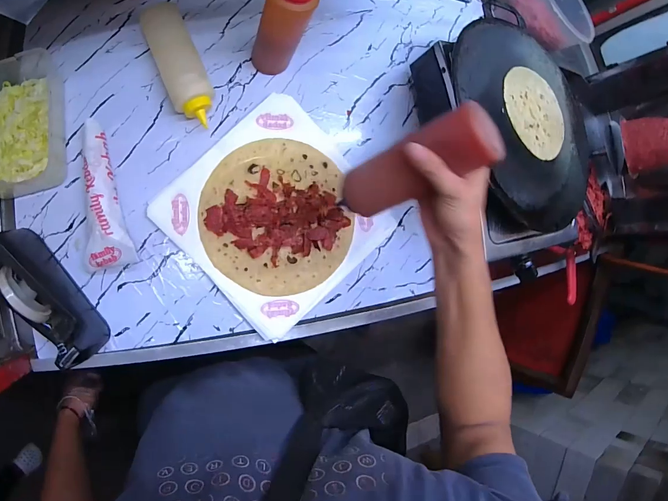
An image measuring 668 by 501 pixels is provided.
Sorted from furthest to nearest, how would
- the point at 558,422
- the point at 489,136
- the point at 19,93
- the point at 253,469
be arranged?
the point at 558,422, the point at 19,93, the point at 489,136, the point at 253,469

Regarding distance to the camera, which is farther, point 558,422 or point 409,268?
point 558,422

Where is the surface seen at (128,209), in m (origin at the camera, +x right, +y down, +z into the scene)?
(-0.273, -0.057, 0.430)

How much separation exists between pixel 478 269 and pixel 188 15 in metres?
0.54

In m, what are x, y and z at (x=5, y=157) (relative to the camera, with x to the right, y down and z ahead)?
(-0.424, -0.129, 0.319)

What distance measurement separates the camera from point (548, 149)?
50.6 cm

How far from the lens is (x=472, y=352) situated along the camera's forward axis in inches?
14.46

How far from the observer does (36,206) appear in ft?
1.24

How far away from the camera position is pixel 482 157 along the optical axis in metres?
0.30

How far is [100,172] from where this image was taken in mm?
387

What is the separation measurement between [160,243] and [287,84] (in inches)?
11.85

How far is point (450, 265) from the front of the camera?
368 millimetres

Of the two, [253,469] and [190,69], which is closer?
[253,469]

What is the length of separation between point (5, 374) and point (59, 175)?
288 mm

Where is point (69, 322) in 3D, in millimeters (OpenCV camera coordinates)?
(-318, 90, 351)

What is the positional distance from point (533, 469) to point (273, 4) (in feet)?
6.67

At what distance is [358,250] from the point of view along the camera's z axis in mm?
539

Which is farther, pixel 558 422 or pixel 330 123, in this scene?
pixel 558 422

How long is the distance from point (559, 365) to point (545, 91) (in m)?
0.76

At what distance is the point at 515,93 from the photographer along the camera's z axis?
18.95 inches

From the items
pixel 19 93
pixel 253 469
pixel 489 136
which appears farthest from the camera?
pixel 19 93

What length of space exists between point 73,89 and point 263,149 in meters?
0.31

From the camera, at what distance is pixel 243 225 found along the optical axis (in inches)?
18.68
